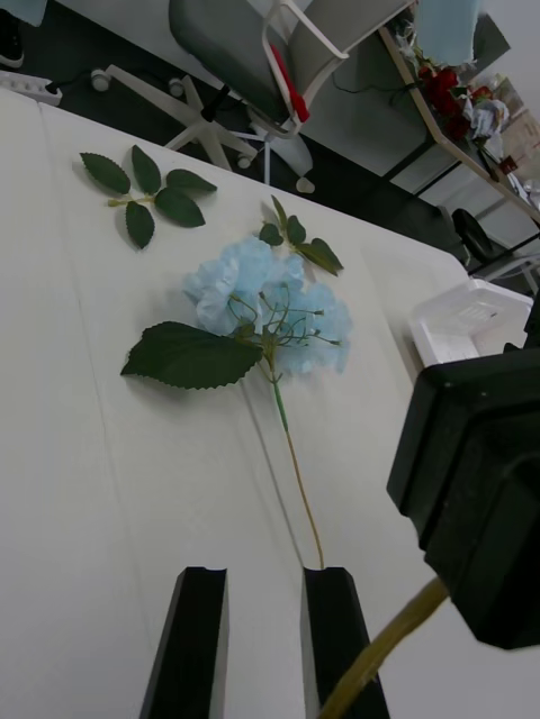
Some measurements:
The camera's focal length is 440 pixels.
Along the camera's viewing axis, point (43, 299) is 30.1 cm out.
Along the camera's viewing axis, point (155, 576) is 27.3 cm out.
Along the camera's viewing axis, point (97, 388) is 30.1 cm out.
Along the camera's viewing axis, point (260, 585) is 31.9 cm out.
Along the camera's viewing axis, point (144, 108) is 167.4 cm out.
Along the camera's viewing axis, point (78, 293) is 32.1 cm out.
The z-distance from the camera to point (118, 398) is 30.8 cm.
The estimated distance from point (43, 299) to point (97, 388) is 7.2 cm.
